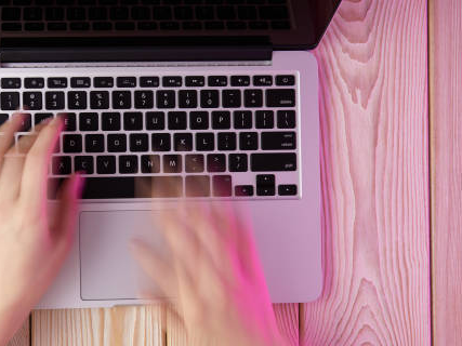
What length does the black keyboard key located at (273, 162) have?
A: 3.8 cm
B: 0.6 cm
C: 1.1 cm
D: 2.1 cm
Answer: A
How long does the laptop screen hinge measure from end to end?
A: 41.4 cm
B: 23.1 cm
C: 74.3 cm
Answer: B
The black keyboard key located at (273, 162) — depth?
A: 23.3 cm
B: 51.2 cm
Answer: B
